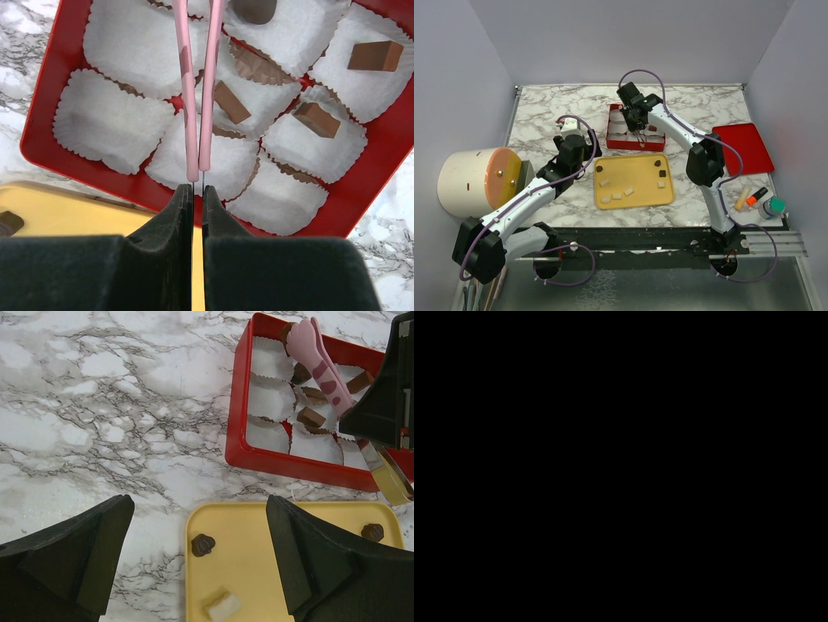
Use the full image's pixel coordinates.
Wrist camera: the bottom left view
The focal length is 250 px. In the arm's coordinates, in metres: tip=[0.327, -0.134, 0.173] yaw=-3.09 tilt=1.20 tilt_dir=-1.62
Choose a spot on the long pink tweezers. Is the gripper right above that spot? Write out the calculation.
Long pink tweezers: at (320, 366)
Where the gripper would land: (168, 526)
Error right in the image ≈ 0.151 m
Error up in the image ≈ 0.171 m
Image right, in the arm's axes = (cos(yaw), sin(yaw)) = (cos(-3.09), sin(-3.09)) = (-0.999, -0.052)
Image up, in the arm's axes = (-sin(yaw), cos(yaw)) = (0.052, -0.999)
Move = error right × image right + error up × image up = 0.151 × (-0.999, -0.052) + 0.171 × (0.052, -0.999) = (-0.142, -0.179) m
Goal = tip + move = (0.327, -0.134) + (-0.142, -0.179) = (0.185, -0.313) m
Distance to move = √((-0.142)² + (-0.179)²) = 0.228 m
Lined up (within 0.02 m)? 0.228 ≥ 0.02, so no
